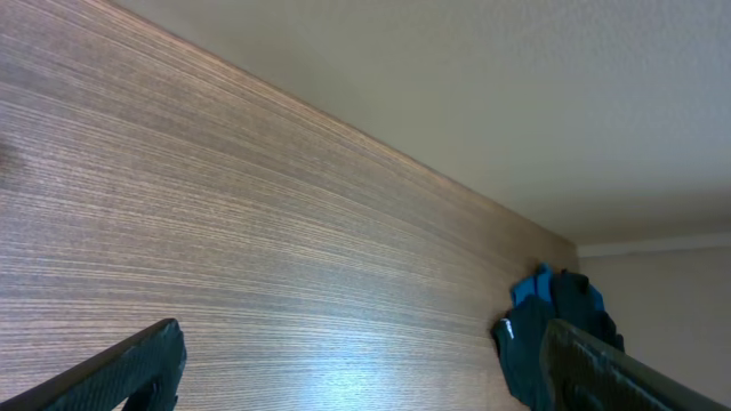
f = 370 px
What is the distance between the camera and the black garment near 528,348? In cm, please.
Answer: 60.0 centimetres.
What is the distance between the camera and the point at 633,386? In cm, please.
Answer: 6.4 centimetres.
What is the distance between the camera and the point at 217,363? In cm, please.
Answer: 29.4 centimetres.
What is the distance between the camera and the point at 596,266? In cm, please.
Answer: 86.5 centimetres.
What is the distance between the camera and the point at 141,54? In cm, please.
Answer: 31.1 centimetres.
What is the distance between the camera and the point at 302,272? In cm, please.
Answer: 36.7 centimetres.
